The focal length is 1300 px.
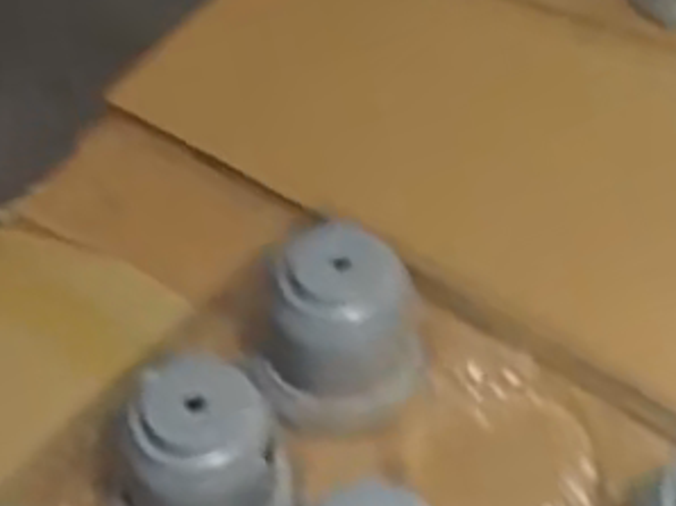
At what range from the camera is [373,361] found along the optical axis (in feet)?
2.140

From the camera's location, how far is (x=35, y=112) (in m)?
2.063

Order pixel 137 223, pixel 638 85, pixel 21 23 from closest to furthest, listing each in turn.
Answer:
pixel 137 223
pixel 638 85
pixel 21 23

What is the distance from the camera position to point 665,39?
0.850 meters

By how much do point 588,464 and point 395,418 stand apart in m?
0.100

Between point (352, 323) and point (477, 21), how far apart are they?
12.86 inches

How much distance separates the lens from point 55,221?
0.763 meters

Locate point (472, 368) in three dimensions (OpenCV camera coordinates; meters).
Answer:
(0.070, 0.060, 0.684)

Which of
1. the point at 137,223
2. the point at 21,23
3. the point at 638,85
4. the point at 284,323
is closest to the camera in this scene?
the point at 284,323

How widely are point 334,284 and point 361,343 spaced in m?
0.034

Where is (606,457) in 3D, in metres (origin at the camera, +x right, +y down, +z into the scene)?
(0.136, 0.104, 0.670)

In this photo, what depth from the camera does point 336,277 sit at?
0.633 m

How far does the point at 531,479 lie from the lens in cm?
66.4

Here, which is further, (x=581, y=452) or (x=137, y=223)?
(x=137, y=223)

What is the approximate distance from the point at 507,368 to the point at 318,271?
0.124 meters

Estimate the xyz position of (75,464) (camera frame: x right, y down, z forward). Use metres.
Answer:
(-0.132, 0.106, 0.646)

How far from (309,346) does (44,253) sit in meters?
0.196

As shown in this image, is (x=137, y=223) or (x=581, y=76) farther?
(x=581, y=76)

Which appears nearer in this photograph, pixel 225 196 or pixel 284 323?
pixel 284 323

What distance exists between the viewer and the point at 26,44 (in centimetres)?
208.6

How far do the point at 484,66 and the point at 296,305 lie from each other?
306mm

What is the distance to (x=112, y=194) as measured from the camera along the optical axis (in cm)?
76.9

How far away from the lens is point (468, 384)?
26.78 inches
